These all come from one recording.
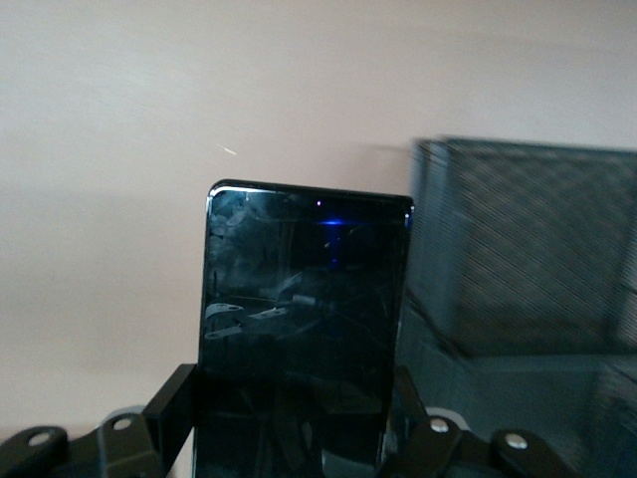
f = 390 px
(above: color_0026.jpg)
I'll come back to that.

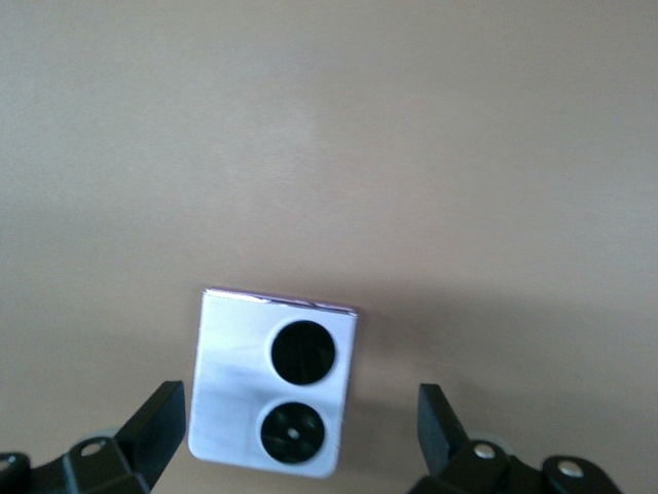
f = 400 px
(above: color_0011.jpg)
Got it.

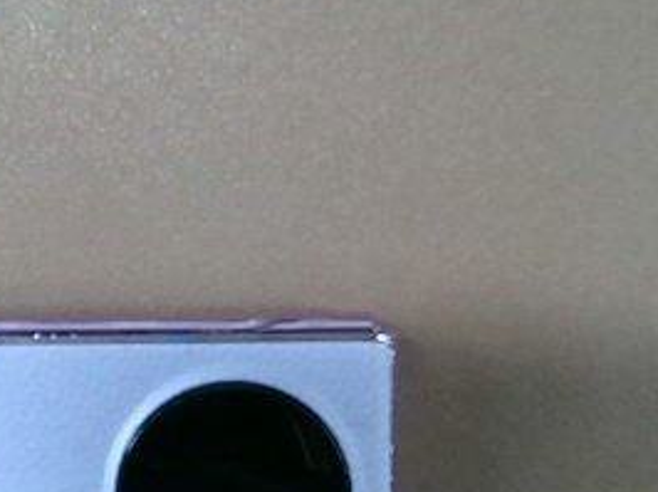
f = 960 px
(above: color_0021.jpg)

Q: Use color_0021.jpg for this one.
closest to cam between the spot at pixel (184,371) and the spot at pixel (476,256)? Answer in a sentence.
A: Of the spot at pixel (184,371) and the spot at pixel (476,256), the shallower in depth is the spot at pixel (184,371).
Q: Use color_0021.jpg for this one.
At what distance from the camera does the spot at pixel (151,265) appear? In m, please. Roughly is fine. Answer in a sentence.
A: The distance from the camera to the spot at pixel (151,265) is 0.15 m.
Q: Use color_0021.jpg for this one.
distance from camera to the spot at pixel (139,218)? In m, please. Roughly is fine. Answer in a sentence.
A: Measured from the camera, the spot at pixel (139,218) is 0.15 m away.
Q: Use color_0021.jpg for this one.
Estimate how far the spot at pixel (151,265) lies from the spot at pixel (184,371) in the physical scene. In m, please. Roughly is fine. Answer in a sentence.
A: In the real scene, the spot at pixel (184,371) and the spot at pixel (151,265) are separated by 0.02 m, point to point.
